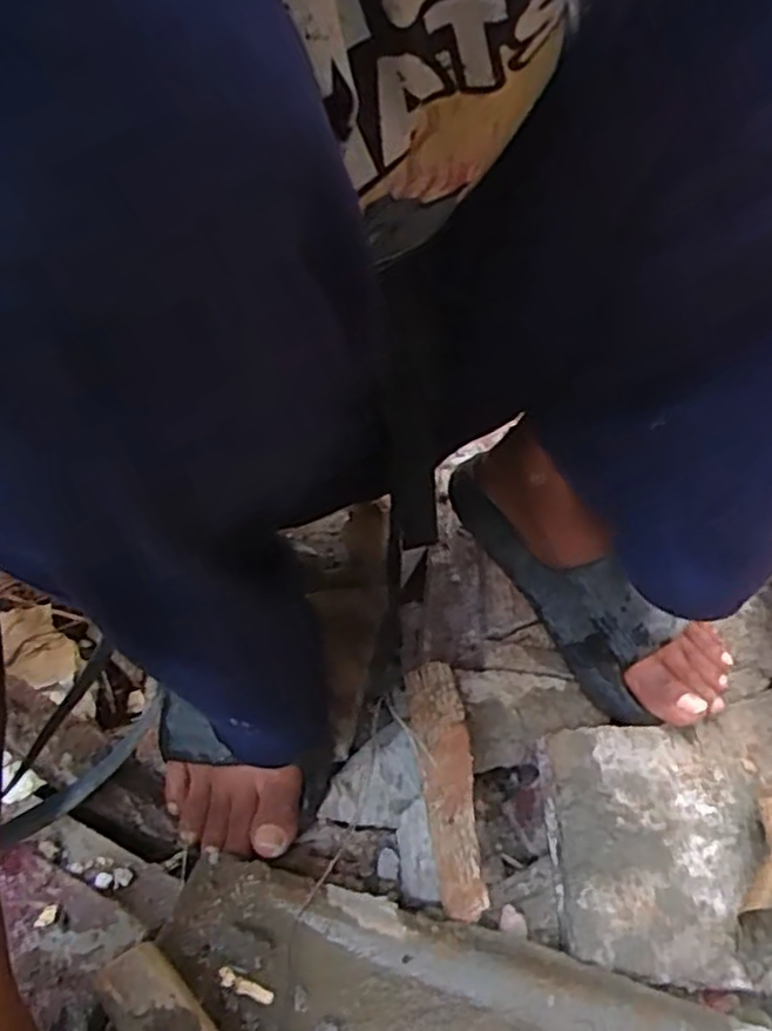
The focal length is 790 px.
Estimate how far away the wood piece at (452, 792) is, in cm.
48.8
